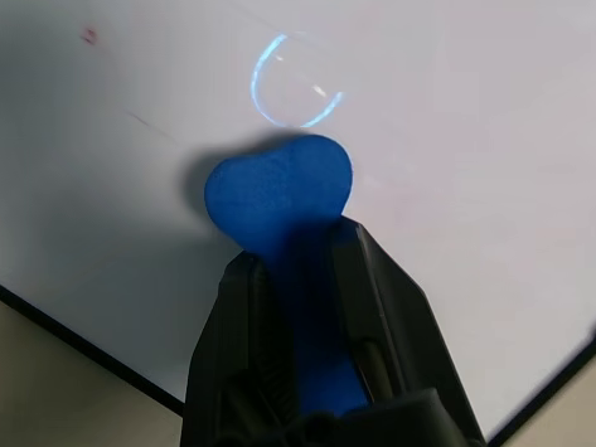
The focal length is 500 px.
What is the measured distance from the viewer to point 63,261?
0.511ft

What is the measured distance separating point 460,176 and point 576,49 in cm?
4.7

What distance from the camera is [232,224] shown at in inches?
4.88

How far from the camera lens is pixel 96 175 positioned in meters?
0.15

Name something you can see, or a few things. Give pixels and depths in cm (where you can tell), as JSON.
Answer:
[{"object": "broken bright blue ring", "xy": [258, 87]}, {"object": "eraser", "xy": [282, 190], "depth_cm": 12.3}]

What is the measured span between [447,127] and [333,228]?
5.0cm

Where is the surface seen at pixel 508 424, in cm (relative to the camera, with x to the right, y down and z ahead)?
(7.6, 7.3, 18.2)

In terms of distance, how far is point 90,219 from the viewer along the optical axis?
152 millimetres

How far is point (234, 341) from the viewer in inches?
3.87

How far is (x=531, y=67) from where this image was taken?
13.9 cm

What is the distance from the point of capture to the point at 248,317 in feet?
0.34

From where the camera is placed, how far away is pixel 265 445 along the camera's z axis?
0.07 metres

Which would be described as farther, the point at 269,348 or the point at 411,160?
the point at 411,160

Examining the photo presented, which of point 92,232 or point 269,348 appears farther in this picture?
point 92,232

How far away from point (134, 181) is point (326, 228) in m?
0.06

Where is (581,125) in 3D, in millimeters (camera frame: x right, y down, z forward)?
(83, -29, 145)

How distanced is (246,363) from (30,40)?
108 mm

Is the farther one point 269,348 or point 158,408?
point 158,408
